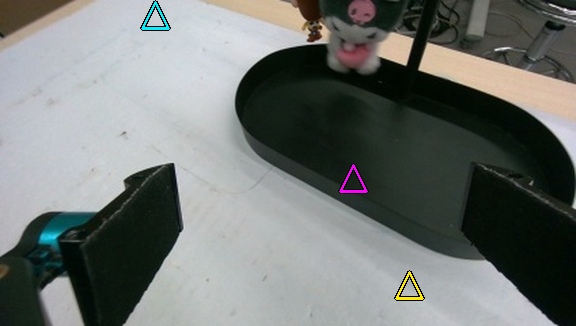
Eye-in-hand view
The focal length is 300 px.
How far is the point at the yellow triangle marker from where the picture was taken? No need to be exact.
21 cm
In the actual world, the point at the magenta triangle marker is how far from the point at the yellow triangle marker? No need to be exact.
10 cm
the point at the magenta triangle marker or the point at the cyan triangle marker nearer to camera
the point at the magenta triangle marker
